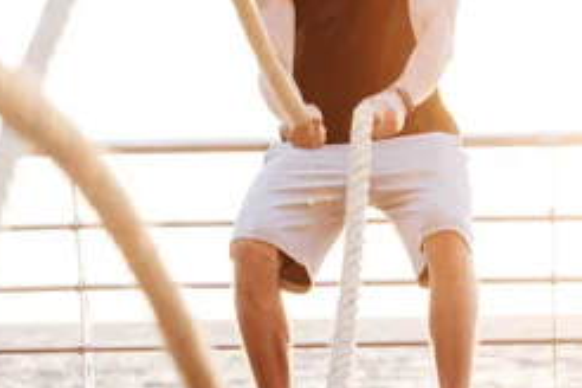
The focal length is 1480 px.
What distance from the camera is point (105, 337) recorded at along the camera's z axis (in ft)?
114

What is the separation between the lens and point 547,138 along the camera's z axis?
13.3ft

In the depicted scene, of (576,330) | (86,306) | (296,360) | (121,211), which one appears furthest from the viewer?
(576,330)

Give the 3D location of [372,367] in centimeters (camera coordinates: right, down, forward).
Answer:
(120, 254, 2170)

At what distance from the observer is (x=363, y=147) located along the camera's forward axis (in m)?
2.45

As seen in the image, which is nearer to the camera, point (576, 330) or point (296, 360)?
point (296, 360)

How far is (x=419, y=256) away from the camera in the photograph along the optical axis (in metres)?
2.91

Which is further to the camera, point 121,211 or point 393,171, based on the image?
point 393,171

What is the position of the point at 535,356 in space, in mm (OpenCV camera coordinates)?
(4111, 2722, 24764)

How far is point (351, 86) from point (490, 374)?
18.5 metres

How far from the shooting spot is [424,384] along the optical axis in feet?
64.9

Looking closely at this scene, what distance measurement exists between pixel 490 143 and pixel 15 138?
307 cm

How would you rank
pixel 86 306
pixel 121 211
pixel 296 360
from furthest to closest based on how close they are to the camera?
pixel 296 360 → pixel 86 306 → pixel 121 211

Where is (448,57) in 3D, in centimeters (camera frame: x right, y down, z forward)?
(31, -26, 287)

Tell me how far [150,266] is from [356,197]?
1.26 metres

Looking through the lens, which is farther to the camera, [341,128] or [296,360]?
[296,360]

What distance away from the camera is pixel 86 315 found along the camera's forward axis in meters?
4.41

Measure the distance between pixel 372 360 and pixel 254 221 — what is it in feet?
67.2

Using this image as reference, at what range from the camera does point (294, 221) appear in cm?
289

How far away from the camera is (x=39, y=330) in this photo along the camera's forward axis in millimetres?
41962

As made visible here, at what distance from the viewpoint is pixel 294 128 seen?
278 centimetres

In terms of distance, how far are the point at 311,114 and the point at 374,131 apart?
0.52 ft

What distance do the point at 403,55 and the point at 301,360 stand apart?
2172 centimetres
